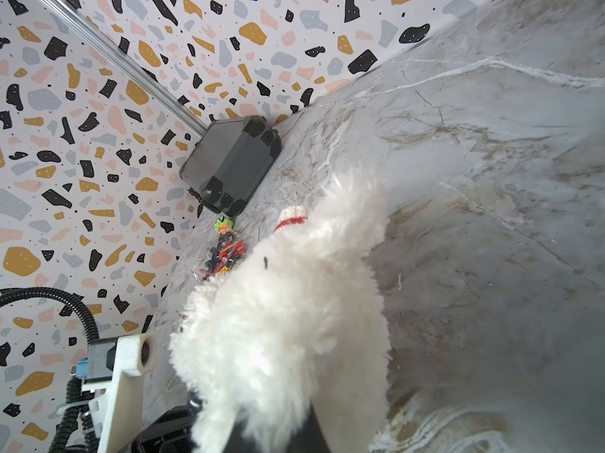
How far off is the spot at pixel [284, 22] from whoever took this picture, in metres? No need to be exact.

0.52

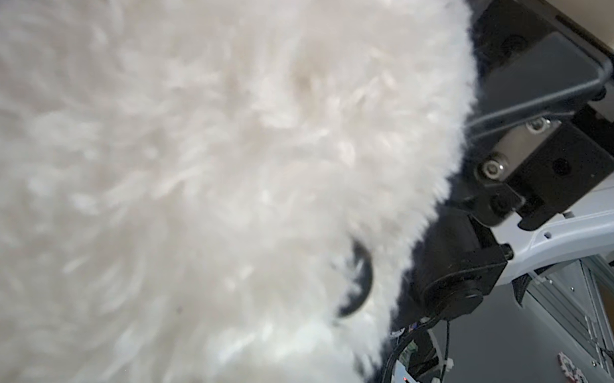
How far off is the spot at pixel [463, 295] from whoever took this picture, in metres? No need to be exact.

0.40

